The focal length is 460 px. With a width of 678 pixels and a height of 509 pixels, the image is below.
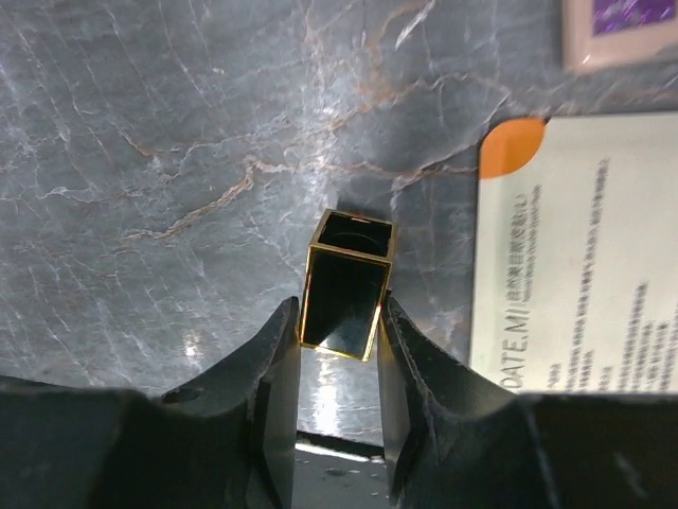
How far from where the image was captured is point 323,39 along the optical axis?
0.419 feet

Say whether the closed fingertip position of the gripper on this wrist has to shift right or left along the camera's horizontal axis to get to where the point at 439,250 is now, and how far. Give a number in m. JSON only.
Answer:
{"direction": "right", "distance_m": 0.031}

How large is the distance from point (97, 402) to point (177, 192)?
13.4 cm

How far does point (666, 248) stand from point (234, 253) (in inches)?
5.27

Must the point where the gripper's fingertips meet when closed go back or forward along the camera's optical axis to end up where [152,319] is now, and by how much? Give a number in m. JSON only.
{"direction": "forward", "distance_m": 0.035}

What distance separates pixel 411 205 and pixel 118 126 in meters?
0.100

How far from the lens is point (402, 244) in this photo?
5.80 inches

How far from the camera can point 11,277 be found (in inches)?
7.59

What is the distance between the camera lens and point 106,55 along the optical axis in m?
0.144

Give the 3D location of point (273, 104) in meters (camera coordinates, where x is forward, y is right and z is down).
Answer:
(0.138, -0.020, -0.045)

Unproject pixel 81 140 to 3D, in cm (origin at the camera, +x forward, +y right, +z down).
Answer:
(15.8, -8.9, -3.9)

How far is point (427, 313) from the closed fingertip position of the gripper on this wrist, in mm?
30

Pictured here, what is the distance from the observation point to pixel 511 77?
0.121 meters

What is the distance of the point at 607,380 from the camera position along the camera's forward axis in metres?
0.146

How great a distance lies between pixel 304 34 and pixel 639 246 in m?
0.112

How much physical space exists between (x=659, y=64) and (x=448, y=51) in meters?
0.052

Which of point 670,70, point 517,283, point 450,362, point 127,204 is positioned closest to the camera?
point 450,362

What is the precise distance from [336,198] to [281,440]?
0.080m

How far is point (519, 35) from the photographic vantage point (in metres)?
0.117

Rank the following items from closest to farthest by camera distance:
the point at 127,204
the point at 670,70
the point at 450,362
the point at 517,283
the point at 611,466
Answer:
the point at 611,466 < the point at 450,362 < the point at 670,70 < the point at 517,283 < the point at 127,204

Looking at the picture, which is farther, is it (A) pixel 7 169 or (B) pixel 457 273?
(A) pixel 7 169

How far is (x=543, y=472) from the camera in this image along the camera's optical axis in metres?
0.032

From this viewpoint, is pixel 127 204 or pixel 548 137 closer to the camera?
pixel 548 137

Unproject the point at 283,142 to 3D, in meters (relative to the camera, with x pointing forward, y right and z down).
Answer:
(0.143, -0.017, -0.035)

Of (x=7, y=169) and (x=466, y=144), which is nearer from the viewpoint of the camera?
(x=466, y=144)

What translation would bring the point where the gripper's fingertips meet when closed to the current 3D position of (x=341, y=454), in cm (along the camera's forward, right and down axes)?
(4.2, 0.1, 6.6)

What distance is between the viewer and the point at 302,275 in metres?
0.160
